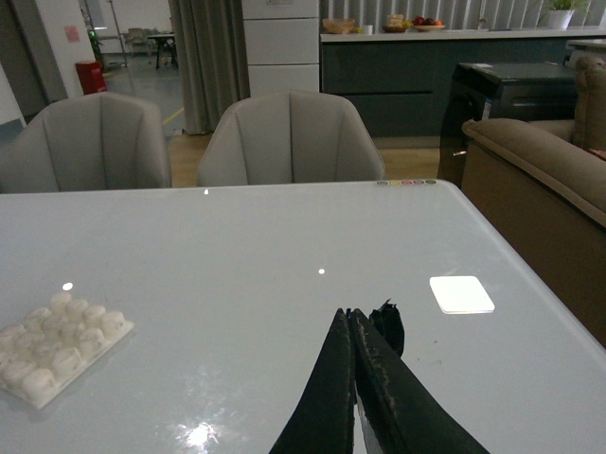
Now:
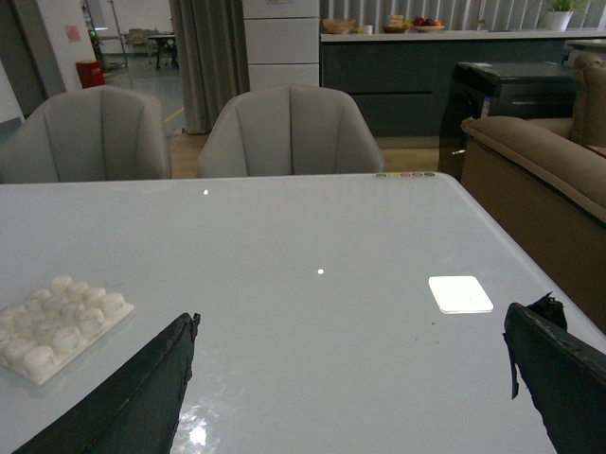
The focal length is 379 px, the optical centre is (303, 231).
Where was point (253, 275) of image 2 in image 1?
[253, 290]
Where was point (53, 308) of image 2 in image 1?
[52, 328]
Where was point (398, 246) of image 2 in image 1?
[399, 258]
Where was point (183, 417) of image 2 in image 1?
[183, 443]
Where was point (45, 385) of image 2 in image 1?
[45, 409]
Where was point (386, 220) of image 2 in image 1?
[387, 231]
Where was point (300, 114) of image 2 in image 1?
[300, 121]
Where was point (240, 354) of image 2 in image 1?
[240, 374]
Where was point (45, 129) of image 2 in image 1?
[45, 136]
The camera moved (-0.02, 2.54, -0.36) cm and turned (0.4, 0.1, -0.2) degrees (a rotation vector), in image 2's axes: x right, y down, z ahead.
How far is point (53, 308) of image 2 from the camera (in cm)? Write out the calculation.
Same point in image 1: (52, 328)
Lens distortion: small
Without the rotation = (52, 328) rotated by (-0.4, -0.1, 0.2) degrees = (50, 330)
Shift in y = 330 - 308 = 22 px
Pixels from centre = 330 - 231 = 99 px
Depth = (focal length · move down - pixels from centre · move ahead) / shift = (379 · 2.54 - 99 · (-0.36)) / 22 = (962.66 - (-35.64)) / 22 = 998.3 / 22 = 45.4 cm
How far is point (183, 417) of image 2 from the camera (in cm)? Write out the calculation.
Same point in image 1: (183, 443)
Lens distortion: small
Without the rotation = (183, 443) rotated by (-0.4, -0.1, 0.2) degrees = (181, 446)
Shift in y = 446 - 417 = 29 px
Pixels from centre = 446 - 231 = 215 px
Depth = (focal length · move down - pixels from centre · move ahead) / shift = (379 · 2.54 - 215 · (-0.36)) / 29 = (962.66 - (-77.4)) / 29 = 1040.06 / 29 = 35.9 cm
